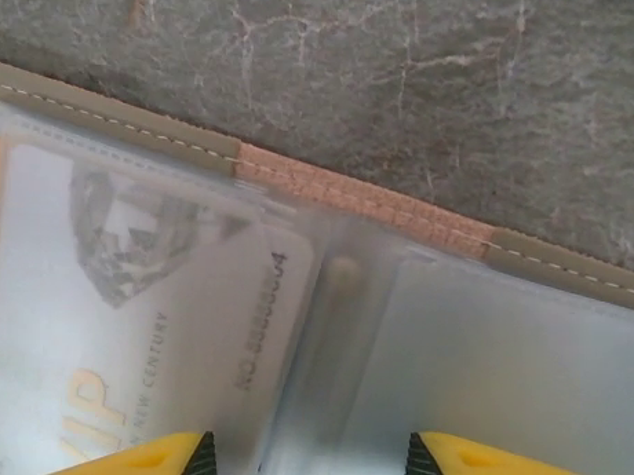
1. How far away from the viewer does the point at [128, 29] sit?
9 cm.
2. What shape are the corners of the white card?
The corners of the white card are rounded.
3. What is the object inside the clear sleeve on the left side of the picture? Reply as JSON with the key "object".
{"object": "VIP card"}
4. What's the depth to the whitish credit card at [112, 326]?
10 cm.
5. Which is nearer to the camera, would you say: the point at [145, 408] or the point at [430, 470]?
The point at [430, 470].
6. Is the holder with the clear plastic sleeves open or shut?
Open
